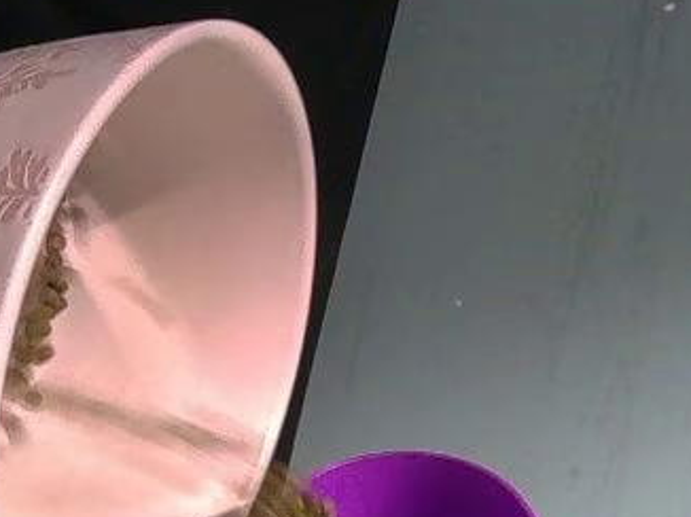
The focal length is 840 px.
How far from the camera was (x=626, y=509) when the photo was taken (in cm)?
72.5

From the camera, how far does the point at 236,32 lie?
0.527 ft

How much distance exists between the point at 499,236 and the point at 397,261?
100 mm

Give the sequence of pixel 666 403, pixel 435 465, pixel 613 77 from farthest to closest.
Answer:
1. pixel 613 77
2. pixel 666 403
3. pixel 435 465

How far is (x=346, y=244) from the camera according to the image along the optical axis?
32.44 inches

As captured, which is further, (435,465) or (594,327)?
(594,327)

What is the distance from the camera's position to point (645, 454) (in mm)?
729

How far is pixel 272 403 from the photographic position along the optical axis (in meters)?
0.233

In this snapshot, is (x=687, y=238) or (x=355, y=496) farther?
(x=687, y=238)

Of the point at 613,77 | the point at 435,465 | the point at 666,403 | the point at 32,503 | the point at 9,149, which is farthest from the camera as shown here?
the point at 613,77

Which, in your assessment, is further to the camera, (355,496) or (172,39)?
(355,496)

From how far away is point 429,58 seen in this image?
0.839 metres

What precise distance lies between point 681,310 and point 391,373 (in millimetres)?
269

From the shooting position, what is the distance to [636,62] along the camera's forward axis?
0.790 m

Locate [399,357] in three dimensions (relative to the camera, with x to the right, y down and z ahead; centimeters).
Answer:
(5.2, 9.4, 79.5)

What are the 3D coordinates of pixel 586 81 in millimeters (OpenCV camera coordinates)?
(229, -168, 798)

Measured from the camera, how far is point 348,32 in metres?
0.450

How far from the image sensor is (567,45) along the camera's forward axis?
80.9 centimetres

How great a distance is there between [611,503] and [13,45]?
2.171 feet

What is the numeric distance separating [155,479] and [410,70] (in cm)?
68.1

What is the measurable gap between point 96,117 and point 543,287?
2.260 ft

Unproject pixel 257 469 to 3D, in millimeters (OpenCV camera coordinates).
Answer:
(-24, 57, 224)

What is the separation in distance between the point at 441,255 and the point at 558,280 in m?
0.111
